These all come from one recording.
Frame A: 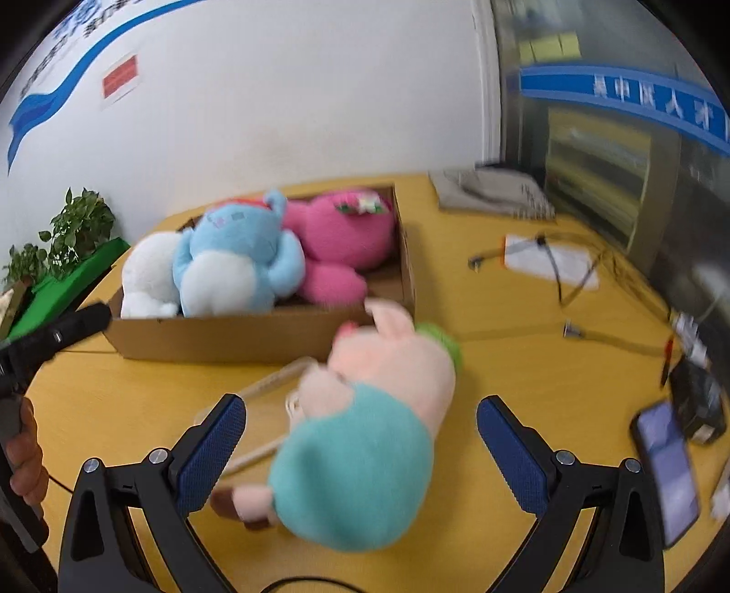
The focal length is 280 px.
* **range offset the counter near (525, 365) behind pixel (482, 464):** 6.9 cm
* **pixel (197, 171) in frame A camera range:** 84.4 cm
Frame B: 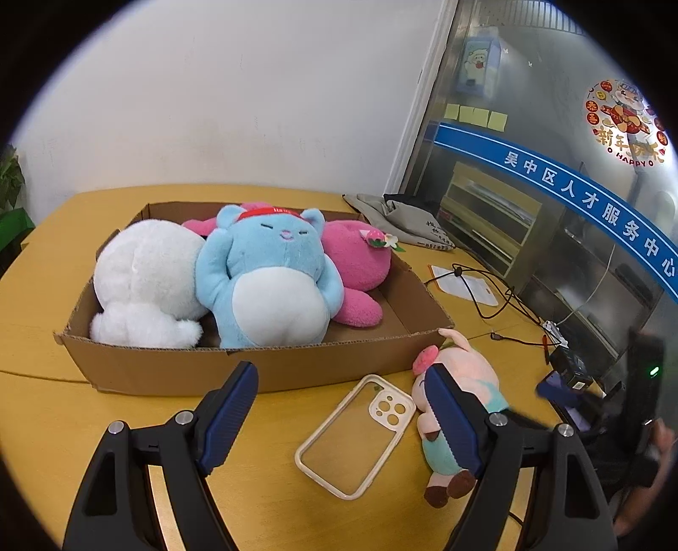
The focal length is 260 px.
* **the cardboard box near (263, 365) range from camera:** 22.0 cm
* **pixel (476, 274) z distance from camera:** 69.8 cm
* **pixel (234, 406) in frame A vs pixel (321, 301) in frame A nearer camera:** pixel (234, 406) in frame A
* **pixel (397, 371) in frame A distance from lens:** 17.5 cm
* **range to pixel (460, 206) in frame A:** 57.7 cm
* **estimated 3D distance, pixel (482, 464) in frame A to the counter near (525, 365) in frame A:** 12.4 cm
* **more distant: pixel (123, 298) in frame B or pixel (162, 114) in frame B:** pixel (162, 114) in frame B
